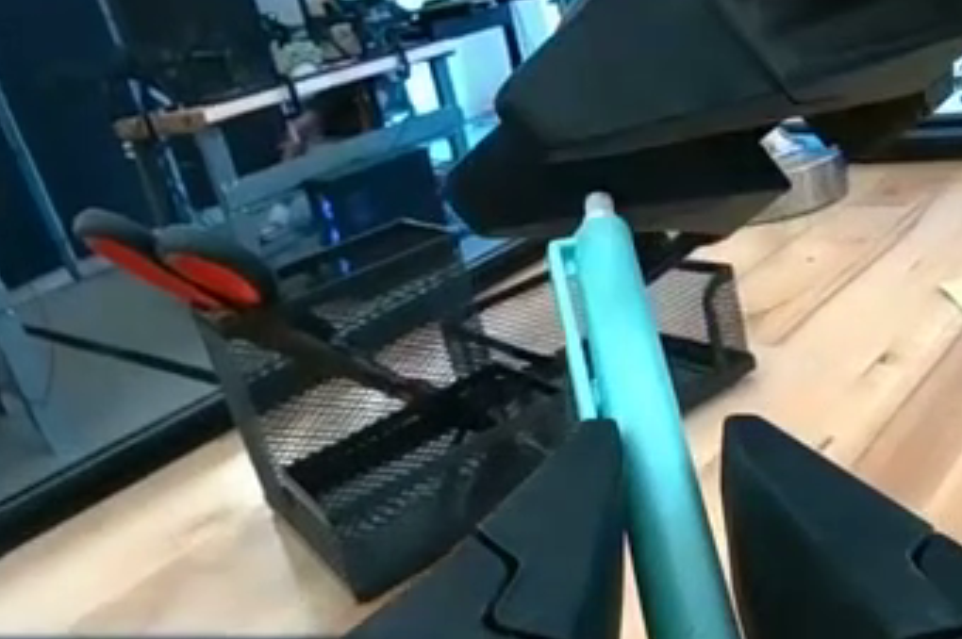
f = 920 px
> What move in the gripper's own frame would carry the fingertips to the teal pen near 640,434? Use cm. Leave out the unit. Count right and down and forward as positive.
-0.5, -0.5, -0.1
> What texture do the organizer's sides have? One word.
mesh
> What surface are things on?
a light wooden tabletop
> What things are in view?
teal pen, scissors, black desk organizer, tape roll, gripper
